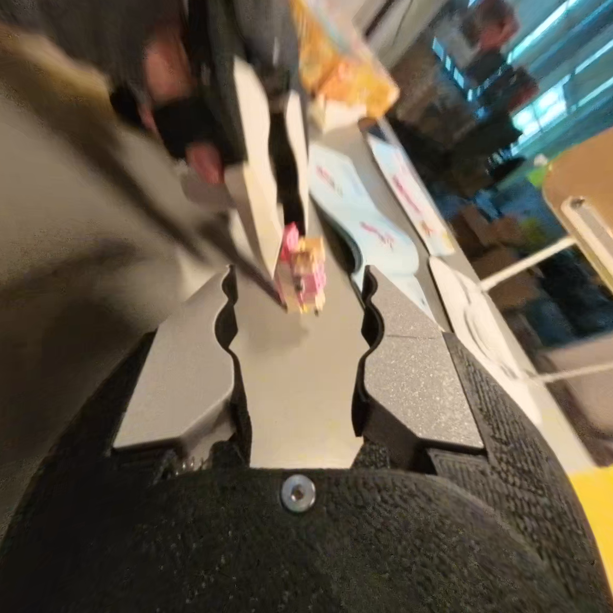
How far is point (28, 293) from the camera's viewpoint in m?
0.121

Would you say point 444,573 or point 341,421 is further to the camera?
point 341,421

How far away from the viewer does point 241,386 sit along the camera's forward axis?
0.154 metres

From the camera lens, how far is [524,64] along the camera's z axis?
4.200 meters

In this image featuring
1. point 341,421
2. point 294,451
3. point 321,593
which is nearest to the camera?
point 321,593

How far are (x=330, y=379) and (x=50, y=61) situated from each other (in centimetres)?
27.5

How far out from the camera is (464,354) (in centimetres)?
8.5

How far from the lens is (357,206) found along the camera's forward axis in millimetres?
353

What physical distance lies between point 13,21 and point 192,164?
0.366 ft

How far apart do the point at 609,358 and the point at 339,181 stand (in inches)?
157.56

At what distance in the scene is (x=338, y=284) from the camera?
264 millimetres

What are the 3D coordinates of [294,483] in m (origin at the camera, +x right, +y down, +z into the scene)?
(-0.002, 0.032, 0.054)

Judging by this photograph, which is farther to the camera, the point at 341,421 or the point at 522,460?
the point at 341,421

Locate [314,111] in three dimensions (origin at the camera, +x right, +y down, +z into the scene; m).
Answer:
(0.009, -0.244, 0.348)

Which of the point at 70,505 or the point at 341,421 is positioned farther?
the point at 341,421

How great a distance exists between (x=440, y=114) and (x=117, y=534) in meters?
4.728

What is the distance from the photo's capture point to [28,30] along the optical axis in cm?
14.2

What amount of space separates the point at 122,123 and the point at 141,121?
0.049 ft

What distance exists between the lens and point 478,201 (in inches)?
170.35

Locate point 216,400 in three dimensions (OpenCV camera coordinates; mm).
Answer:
(-22, 23, 71)

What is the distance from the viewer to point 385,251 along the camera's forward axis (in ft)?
0.983

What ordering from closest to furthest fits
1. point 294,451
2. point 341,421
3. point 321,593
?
1. point 321,593
2. point 294,451
3. point 341,421

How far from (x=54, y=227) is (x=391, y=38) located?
3.837 meters
